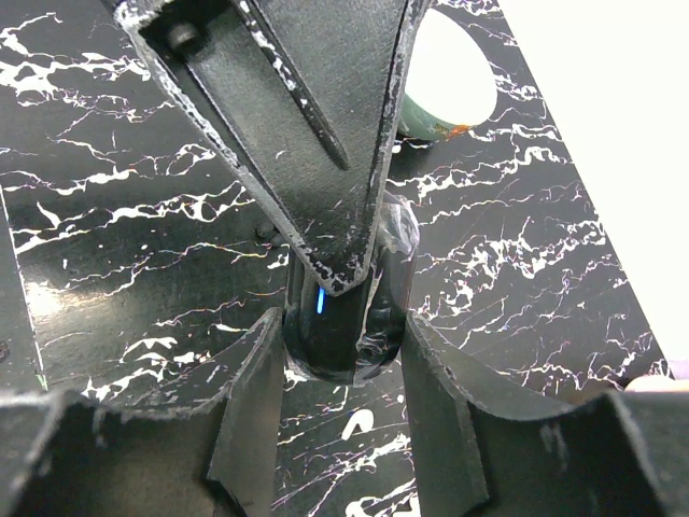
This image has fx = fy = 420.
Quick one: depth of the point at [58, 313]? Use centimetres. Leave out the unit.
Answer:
29.3
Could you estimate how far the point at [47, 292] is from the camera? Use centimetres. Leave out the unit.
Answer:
29.3
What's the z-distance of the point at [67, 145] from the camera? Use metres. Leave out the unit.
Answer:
0.328
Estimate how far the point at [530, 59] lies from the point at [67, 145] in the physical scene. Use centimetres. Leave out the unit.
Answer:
66.5
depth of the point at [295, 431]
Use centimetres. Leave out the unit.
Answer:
6.1
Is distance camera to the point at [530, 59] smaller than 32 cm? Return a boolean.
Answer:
false
